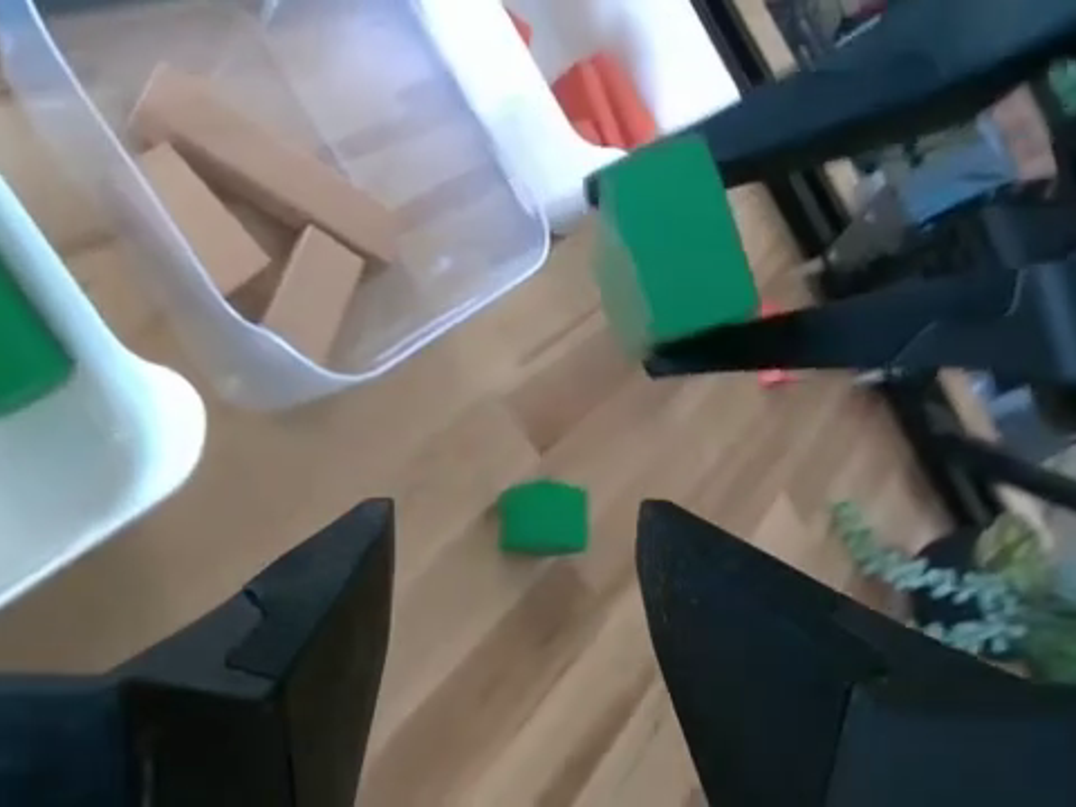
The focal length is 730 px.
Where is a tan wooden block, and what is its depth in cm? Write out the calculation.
Location: (240, 155)
Edge pixels: (143, 94), (396, 240)
Apparent size = √((396 − 143)² + (240 − 94)²) = 292 px
Physical size ≈ 11.8 cm
Depth = focal length × physical size ÷ apparent size = 730 × 11.8 ÷ 292 = 29.5 cm
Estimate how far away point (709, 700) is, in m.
0.084
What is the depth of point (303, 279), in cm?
30.7
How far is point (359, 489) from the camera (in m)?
0.315
